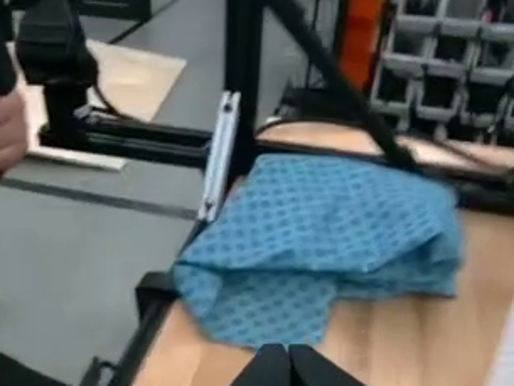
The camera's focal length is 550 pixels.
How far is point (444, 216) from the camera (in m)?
0.485
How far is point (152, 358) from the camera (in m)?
0.454
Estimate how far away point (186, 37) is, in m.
3.349
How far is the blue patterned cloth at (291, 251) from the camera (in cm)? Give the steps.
True span ≈ 23.7 cm
Edges: (186, 251), (460, 251)
Span in the image = 460 − 186 = 274 px
Depth = focal length × true span ÷ span in the image = 550 × 23.7 ÷ 274 = 47.6 cm
